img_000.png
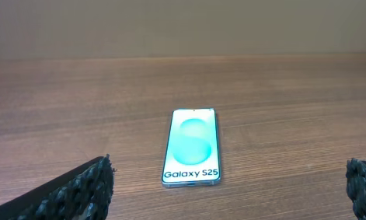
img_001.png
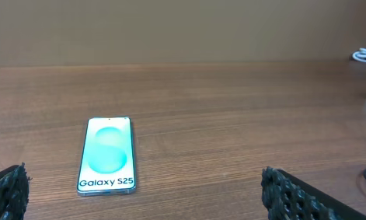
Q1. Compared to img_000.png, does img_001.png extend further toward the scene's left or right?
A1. right

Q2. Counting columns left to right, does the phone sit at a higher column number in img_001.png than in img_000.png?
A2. no

